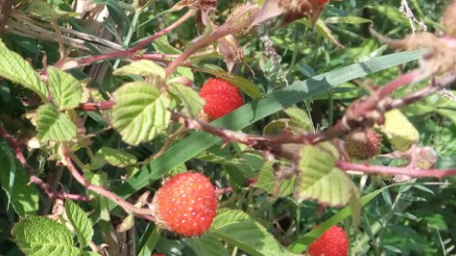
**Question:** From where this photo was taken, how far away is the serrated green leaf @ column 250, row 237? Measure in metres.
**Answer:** 0.301

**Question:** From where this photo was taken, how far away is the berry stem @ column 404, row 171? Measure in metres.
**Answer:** 0.271

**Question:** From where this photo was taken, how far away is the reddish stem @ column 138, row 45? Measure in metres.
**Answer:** 0.339

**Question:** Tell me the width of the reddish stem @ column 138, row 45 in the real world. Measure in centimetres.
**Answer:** 0.2

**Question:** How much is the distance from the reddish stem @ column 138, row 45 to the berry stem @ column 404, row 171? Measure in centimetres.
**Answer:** 9.5

